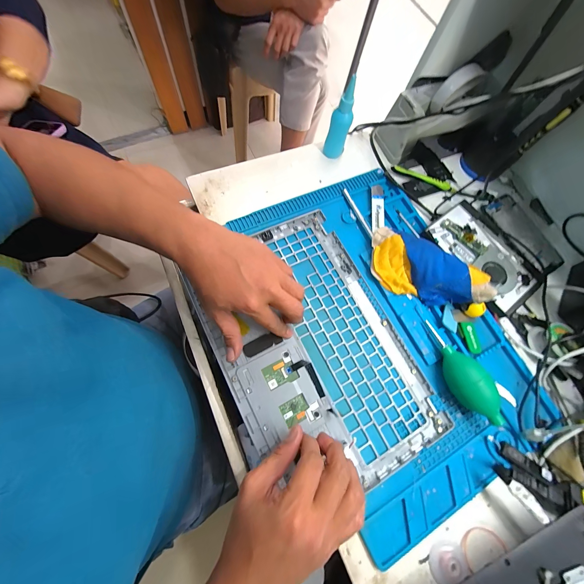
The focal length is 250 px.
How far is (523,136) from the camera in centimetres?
44.5

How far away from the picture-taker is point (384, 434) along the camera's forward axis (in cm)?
32.5

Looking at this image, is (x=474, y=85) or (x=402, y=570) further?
(x=474, y=85)

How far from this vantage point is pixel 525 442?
1.109 ft

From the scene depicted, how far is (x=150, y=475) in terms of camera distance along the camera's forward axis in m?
0.255

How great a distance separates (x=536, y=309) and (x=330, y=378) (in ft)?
1.190

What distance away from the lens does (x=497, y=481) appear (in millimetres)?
334

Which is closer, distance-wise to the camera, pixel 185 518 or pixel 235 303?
pixel 235 303

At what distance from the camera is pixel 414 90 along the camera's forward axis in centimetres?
43.1

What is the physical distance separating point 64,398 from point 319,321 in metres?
0.279

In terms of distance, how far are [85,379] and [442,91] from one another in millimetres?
630

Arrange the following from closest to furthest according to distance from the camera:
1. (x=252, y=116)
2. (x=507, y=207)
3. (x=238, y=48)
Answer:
(x=507, y=207) < (x=238, y=48) < (x=252, y=116)

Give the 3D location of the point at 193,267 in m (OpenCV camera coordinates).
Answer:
(-0.103, -0.025, 0.265)

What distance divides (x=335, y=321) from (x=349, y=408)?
11.6cm

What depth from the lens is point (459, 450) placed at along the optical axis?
0.329 metres

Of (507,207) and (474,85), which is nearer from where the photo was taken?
(474,85)

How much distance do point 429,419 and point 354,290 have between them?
19.7cm

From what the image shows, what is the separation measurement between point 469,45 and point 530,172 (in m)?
0.244

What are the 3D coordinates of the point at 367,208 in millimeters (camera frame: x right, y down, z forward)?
(129, -143, 433)

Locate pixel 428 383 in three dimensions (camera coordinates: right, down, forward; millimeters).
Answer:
(186, 125, 346)

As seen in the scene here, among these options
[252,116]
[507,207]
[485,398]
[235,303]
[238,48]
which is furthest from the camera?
[252,116]

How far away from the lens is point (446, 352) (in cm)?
34.6

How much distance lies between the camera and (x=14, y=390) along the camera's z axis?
188 millimetres
